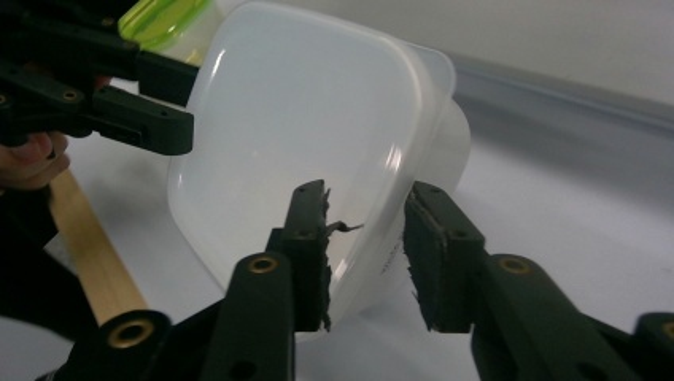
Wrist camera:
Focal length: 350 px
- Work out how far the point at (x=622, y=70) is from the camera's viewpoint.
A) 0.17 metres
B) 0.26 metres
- A
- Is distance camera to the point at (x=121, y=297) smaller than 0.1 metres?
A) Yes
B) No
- B
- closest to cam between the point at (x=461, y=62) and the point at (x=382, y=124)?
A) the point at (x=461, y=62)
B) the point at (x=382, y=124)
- B
